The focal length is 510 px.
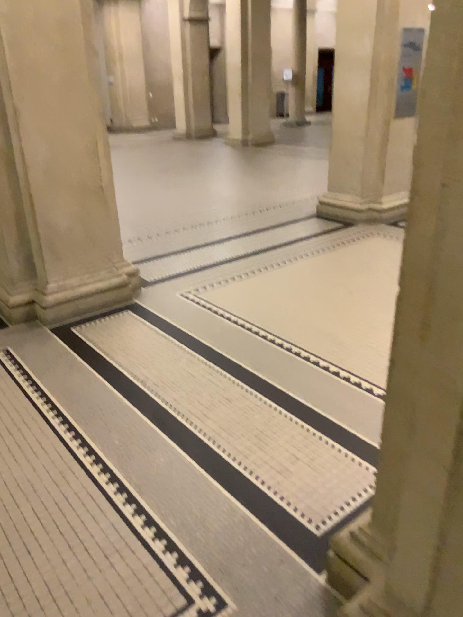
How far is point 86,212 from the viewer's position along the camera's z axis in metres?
3.82

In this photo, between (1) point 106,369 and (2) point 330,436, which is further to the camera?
(1) point 106,369

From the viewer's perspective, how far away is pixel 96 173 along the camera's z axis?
12.5ft

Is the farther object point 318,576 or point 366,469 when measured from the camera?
point 366,469

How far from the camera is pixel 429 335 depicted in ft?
3.59

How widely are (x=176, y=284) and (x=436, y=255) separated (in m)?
3.53

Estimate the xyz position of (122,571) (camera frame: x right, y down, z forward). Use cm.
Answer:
(-39, 99, 186)

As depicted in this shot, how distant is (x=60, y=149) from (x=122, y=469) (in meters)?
2.30

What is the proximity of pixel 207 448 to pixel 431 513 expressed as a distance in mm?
1425

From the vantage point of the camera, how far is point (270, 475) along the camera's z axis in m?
2.29

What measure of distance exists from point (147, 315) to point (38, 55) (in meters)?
1.90

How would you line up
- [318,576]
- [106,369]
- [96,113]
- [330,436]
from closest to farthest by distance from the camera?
1. [318,576]
2. [330,436]
3. [106,369]
4. [96,113]

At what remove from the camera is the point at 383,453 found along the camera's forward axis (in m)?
1.58

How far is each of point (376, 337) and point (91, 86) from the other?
2660 millimetres

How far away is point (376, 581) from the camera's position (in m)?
1.53

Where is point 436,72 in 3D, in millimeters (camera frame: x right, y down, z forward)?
(429, -478, 1060)

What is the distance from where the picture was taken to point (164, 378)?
3.06 m

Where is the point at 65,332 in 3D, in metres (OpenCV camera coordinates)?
(-1.19, 0.22, 3.67)

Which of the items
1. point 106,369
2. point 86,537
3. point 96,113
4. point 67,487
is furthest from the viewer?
point 96,113

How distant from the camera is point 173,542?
1.96 m

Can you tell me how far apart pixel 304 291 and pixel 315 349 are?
3.17ft

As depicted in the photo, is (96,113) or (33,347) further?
(96,113)

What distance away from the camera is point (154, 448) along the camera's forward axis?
2.49 metres
